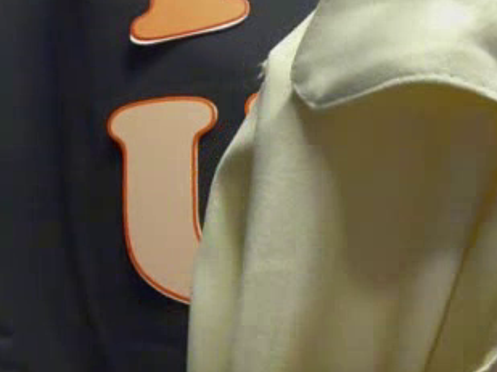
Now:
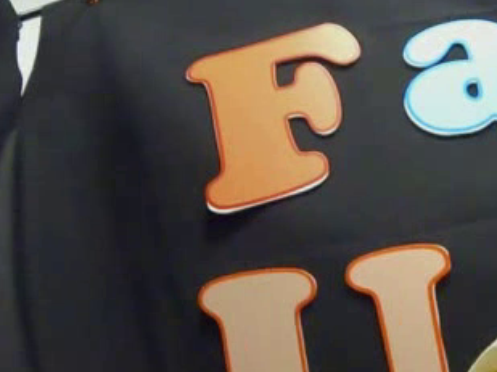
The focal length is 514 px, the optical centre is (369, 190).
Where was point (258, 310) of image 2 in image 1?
[160, 135]
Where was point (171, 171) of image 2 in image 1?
[105, 10]
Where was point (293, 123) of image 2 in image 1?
out of view
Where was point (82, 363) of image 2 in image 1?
out of view
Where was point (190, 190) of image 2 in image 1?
[118, 25]
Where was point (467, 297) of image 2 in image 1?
hidden
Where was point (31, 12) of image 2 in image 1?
out of view
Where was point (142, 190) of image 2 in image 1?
[76, 30]
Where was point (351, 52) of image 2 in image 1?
out of view
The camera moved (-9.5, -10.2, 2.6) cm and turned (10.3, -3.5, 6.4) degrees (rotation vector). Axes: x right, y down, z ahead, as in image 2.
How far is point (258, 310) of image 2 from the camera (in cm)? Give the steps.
Same point in image 1: (160, 135)
Lens distortion: too large to triangulate
Estimated depth ≈ 60.0 cm
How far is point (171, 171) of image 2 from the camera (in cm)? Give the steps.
Same point in image 1: (105, 10)
Lens distortion: too large to triangulate
Estimated depth ≈ 69.1 cm
